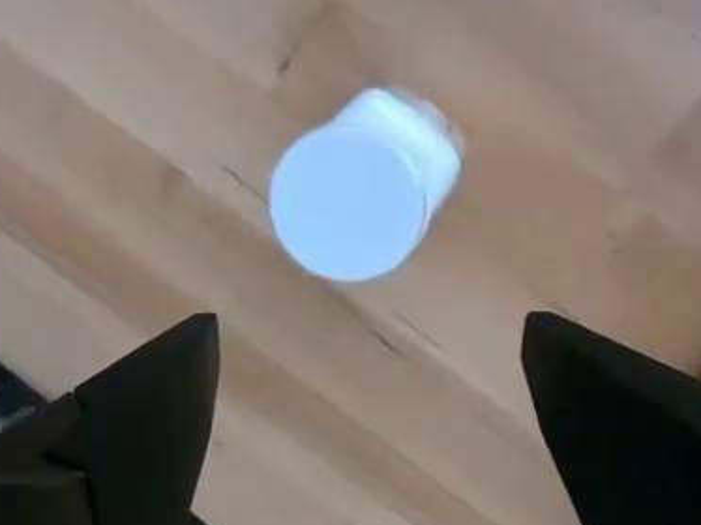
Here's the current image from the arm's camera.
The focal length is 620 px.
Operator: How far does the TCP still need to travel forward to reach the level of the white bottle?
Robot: 0.048 m
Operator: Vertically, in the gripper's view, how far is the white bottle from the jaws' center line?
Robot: up by 0.020 m
